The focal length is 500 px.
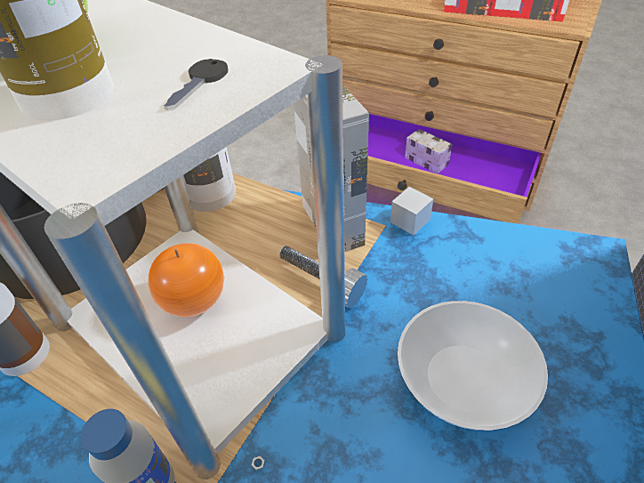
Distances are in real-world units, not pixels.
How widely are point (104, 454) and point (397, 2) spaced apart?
1.355 metres

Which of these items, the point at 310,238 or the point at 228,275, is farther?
the point at 310,238

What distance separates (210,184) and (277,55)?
31.9 centimetres

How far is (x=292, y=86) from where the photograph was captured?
0.931ft

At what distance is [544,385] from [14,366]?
0.476 m

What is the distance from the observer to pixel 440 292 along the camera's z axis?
0.533m

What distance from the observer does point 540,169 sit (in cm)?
146.9

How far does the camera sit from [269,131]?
194.5cm

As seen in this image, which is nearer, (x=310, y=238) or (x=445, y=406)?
(x=445, y=406)

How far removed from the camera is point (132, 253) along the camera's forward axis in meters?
0.587

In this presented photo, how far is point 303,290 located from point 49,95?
1.094ft

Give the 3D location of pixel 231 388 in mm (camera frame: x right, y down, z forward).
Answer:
(-81, 132, 451)

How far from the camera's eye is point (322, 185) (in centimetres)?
35.1

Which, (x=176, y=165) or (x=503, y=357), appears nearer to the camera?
(x=176, y=165)

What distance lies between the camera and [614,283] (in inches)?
20.98

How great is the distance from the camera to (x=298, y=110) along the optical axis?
51.7cm

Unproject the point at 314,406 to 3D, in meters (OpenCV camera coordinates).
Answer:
(-0.007, 0.147, 0.452)
